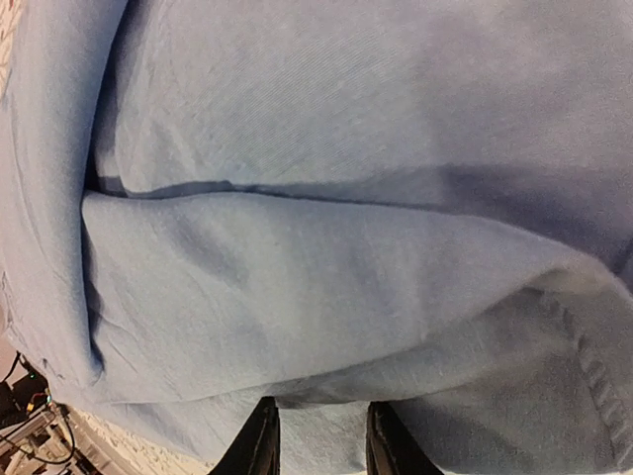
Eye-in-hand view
Q1. camera distance: the spot at pixel (304, 354) less than the spot at pixel (461, 114)? (Y/N)
A1. N

Q2. Say which is nearer to the lens: the spot at pixel (213, 405) or the spot at pixel (200, 218). Answer in a sentence.
A2. Between the spot at pixel (213, 405) and the spot at pixel (200, 218), the one that comes first in depth is the spot at pixel (200, 218).

Q3. depth from camera for the spot at pixel (569, 120)
Use inches. Answer in a sentence.
A3. From the lens, the spot at pixel (569, 120) is about 2.0 in away.

Q4. Are the camera and the spot at pixel (195, 328) more than 1.7 in apart? (Y/N)
A4. Y

Q5. Give an estimate of the distance between the spot at pixel (195, 328) and the spot at pixel (461, 114). Use inches. Answer in a sentence.
A5. Between the spot at pixel (195, 328) and the spot at pixel (461, 114), the distance is 3.9 in.

Q6. Estimate the distance between the camera and the spot at pixel (236, 65). Use inches. Answer in a sentence.
A6. The depth at the spot at pixel (236, 65) is 3.1 in.

Q7. Estimate, in the real 3D scene, the distance from the spot at pixel (304, 354) to the spot at pixel (569, 120). Use inches. Answer in a sentence.
A7. The estimated distance from the spot at pixel (569, 120) to the spot at pixel (304, 354) is 3.4 in.

Q8. how far apart the spot at pixel (236, 65) and the spot at pixel (200, 218)
Use inches. Answer in a sentence.
A8. The distance separating the spot at pixel (236, 65) and the spot at pixel (200, 218) is roughly 1.7 in.

